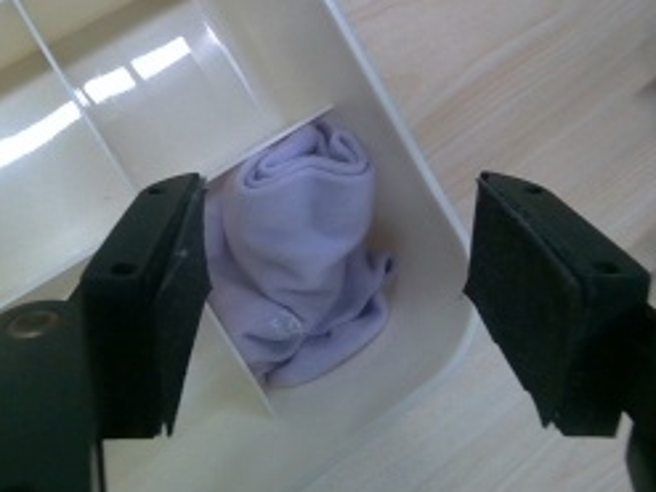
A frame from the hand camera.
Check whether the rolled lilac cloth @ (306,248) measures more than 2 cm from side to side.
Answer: yes
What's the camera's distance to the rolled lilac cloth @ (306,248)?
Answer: approximately 158 mm
